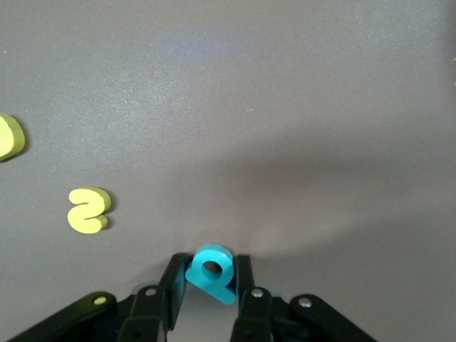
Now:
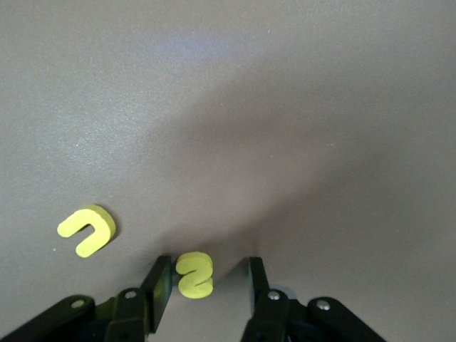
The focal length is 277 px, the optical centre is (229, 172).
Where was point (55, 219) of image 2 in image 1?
out of view
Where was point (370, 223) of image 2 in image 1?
[277, 202]
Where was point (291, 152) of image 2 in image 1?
[210, 108]
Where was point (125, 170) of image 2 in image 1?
[47, 89]
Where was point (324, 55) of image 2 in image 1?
[260, 19]
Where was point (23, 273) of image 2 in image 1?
out of view
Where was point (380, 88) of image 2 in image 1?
[311, 65]
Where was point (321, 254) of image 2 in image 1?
[222, 222]
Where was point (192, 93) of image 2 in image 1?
[126, 28]
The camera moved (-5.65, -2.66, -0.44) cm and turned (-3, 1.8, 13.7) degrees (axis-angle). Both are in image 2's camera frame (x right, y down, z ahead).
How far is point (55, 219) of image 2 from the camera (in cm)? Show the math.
Same point in image 1: out of view, so can't triangulate
Depth ≈ 15.0 cm
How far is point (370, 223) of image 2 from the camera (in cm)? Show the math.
Same point in image 1: (277, 202)
Lens distortion: small
With the camera's turn undone = (277, 202) rotated by (3, -1.8, -13.7) degrees = (272, 176)
Shift in x = 272 - 370 = -98 px
Pixels from centre = 272 - 229 = 43 px
Depth = (focal length × move right - pixels from centre × move ahead) / shift = (277 × (-5.65) - 43 × (-0.44)) / (-98) = (-1565.05 - (-18.92)) / (-98) = -1546.13 / (-98) = 15.8 cm
